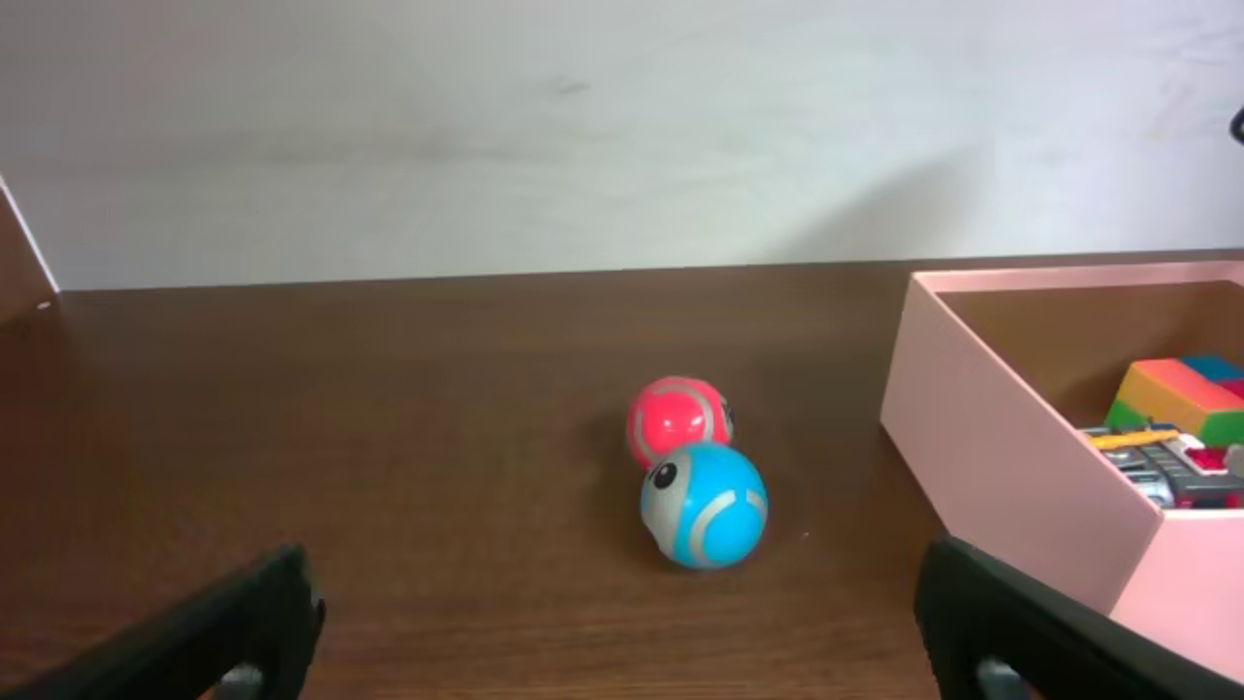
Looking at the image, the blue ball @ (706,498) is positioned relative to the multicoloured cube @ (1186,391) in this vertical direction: down.
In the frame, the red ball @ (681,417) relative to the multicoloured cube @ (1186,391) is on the left.
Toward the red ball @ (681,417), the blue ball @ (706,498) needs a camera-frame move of 0.01 m left, 0.03 m up and 0.05 m forward.
